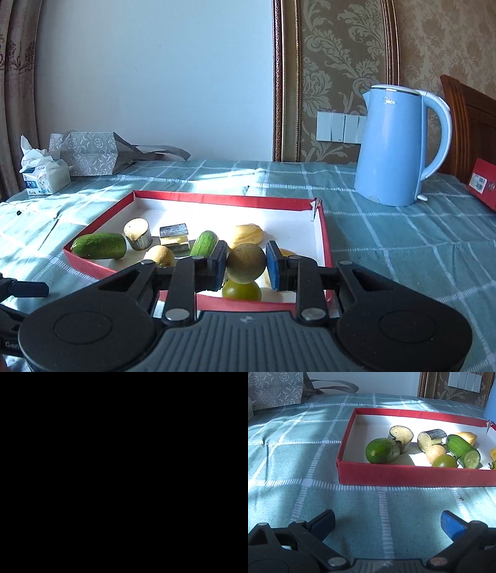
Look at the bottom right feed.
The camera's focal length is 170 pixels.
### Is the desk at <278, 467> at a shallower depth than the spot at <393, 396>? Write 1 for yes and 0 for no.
1

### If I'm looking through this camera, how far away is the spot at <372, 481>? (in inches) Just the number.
7.8

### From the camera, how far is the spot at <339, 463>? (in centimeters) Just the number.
18.3

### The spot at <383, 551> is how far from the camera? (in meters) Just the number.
0.137

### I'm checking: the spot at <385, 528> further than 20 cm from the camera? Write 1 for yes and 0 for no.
0

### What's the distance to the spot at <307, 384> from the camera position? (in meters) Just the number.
0.475

